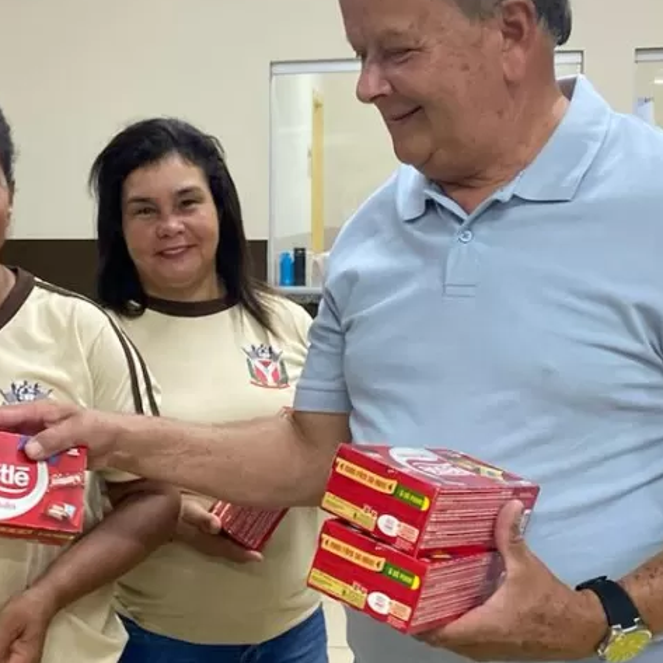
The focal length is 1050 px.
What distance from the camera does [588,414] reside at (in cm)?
104

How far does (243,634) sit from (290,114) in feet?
15.2

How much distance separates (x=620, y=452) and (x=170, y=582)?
82cm

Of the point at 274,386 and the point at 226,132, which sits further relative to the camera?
the point at 226,132

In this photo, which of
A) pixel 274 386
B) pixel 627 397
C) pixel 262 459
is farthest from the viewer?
pixel 274 386

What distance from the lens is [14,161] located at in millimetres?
1504

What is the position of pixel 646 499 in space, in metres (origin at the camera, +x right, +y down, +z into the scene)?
(0.31, 0.17, 1.04)

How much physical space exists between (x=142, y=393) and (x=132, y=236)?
1.36ft

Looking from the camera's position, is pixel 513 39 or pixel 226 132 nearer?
pixel 513 39

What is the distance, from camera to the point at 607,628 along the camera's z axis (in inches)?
38.0

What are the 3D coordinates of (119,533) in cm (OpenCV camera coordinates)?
(-28, 27, 136)

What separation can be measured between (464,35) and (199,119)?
4.80m

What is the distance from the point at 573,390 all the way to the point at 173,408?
80cm

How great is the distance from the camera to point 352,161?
6513 mm

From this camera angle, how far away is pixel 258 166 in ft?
18.6

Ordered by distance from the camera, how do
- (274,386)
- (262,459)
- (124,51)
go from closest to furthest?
1. (262,459)
2. (274,386)
3. (124,51)

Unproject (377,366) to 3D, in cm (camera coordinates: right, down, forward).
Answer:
(5, 4, 114)

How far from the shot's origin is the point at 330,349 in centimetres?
127

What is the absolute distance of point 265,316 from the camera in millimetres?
1858

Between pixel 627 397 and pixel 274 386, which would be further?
pixel 274 386

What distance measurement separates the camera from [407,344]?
1111 mm

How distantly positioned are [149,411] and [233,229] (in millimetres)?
501

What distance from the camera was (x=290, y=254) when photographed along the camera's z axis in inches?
231
